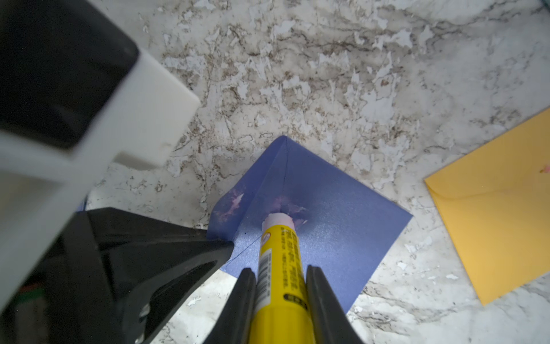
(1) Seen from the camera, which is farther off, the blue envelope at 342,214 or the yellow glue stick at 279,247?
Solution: blue envelope
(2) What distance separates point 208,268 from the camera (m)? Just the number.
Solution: 0.123
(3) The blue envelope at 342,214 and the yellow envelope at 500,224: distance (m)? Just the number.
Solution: 0.122
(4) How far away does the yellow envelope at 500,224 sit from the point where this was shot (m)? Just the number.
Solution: 0.146
